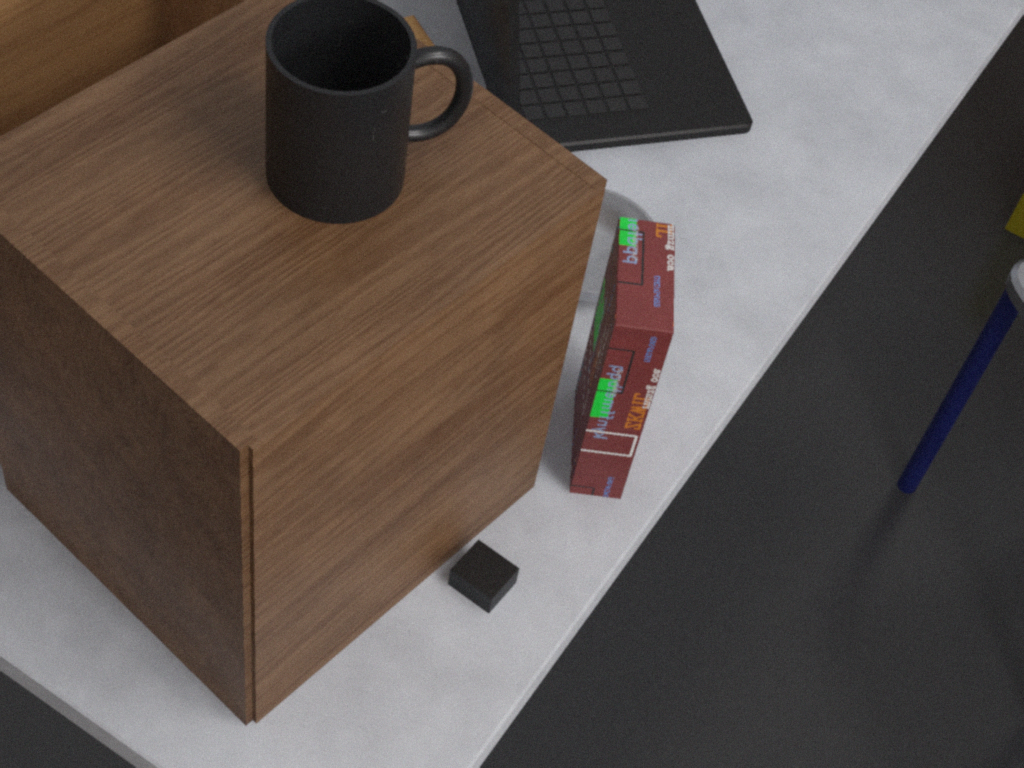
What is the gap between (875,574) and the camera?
2.225 metres

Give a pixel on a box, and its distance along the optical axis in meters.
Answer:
(623,356), 1.063 meters

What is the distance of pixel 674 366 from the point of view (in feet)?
4.190

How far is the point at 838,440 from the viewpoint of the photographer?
2354 millimetres

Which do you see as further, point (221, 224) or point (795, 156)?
point (795, 156)

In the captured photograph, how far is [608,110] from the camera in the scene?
56.02 inches

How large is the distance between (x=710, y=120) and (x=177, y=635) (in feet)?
2.197

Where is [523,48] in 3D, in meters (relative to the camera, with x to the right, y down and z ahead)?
(0.010, -0.298, 1.456)

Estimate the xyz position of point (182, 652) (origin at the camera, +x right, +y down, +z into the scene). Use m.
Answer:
(-0.214, 0.175, 1.064)

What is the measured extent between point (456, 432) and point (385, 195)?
0.173m

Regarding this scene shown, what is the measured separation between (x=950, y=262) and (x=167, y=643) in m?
1.811

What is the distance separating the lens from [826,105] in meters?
1.478

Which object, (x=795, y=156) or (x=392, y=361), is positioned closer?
(x=392, y=361)

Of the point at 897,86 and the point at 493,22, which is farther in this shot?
the point at 897,86

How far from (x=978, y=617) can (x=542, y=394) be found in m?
1.312

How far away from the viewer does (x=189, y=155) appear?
919 millimetres

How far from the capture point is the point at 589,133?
1.403 metres

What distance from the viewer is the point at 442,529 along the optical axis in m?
1.099
